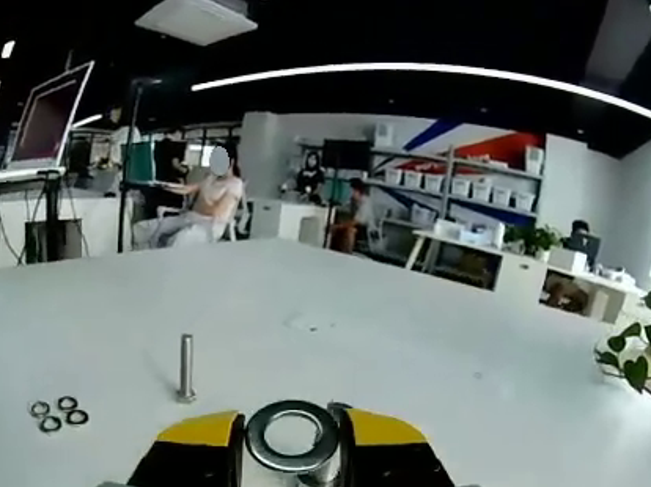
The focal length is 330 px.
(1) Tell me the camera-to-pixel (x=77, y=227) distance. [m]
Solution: 1.58 meters
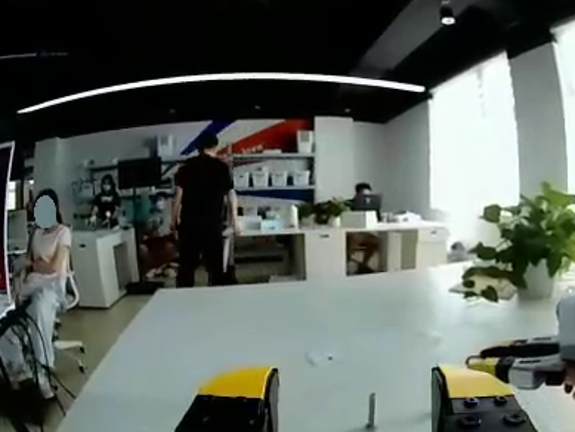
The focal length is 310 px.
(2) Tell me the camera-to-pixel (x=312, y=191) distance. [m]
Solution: 4.83 meters
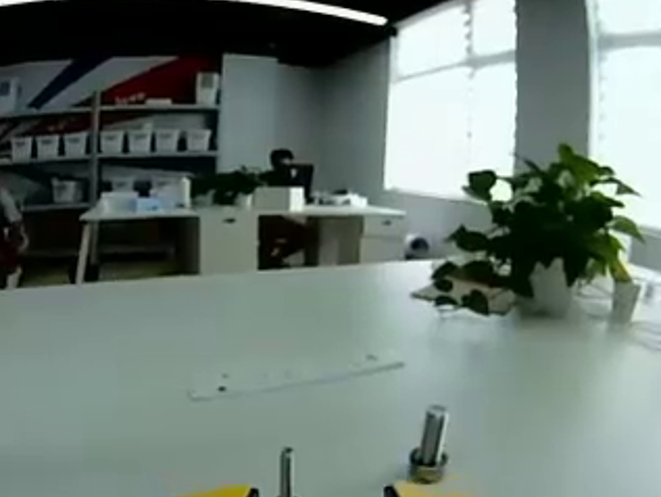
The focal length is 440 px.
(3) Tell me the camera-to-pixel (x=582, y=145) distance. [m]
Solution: 2.45 meters
